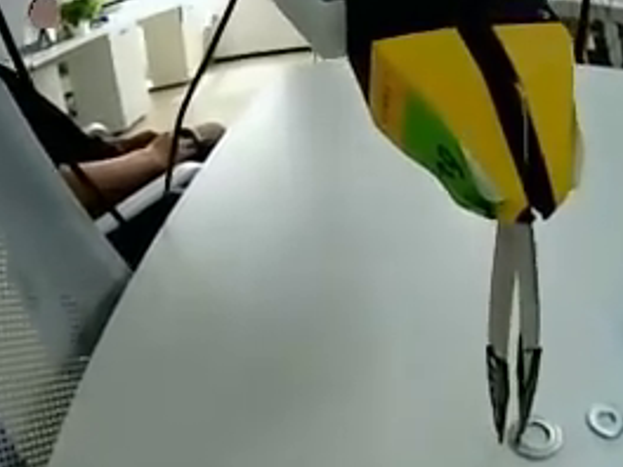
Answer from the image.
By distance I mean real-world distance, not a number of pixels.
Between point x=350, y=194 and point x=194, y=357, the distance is 15.6 cm.
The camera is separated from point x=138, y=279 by 28.2 cm.
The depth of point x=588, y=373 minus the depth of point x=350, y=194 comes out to -15.6 cm.
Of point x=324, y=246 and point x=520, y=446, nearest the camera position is point x=520, y=446.
